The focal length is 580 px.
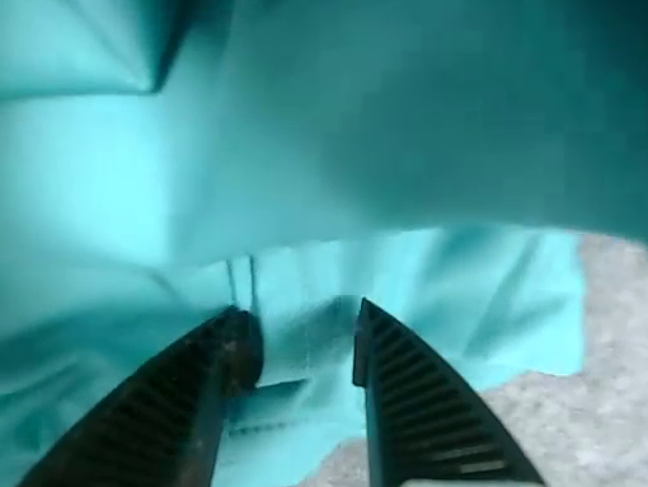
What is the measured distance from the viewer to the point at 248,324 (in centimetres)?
12.6

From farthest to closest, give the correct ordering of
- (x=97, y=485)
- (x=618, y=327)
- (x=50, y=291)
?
1. (x=618, y=327)
2. (x=50, y=291)
3. (x=97, y=485)

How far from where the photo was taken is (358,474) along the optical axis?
0.556 feet

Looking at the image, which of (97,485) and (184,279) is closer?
(97,485)

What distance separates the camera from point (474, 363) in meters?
0.14

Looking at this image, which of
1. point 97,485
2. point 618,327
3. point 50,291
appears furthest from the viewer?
point 618,327

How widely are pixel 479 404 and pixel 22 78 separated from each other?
0.295ft

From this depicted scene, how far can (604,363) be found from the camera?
0.517 ft

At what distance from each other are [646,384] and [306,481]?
0.10 metres

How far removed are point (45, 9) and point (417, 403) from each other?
84mm

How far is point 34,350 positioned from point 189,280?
0.122 ft

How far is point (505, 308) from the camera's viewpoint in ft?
0.45

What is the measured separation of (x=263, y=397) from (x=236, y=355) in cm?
2.0

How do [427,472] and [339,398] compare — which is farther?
[339,398]

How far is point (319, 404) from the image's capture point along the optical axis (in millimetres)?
138

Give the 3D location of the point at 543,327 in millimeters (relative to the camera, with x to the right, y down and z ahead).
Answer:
(51, 19, 137)

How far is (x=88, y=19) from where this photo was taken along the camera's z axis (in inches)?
3.31

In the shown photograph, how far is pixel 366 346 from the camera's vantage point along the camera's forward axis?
117 mm

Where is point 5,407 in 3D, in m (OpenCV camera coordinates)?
(-0.072, 0.037, 0.127)

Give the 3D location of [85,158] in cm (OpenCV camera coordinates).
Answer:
(-4.2, -1.5, 9.9)

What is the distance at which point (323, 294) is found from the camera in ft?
0.43

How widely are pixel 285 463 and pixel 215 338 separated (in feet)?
0.15

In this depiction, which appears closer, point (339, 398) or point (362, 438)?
point (339, 398)
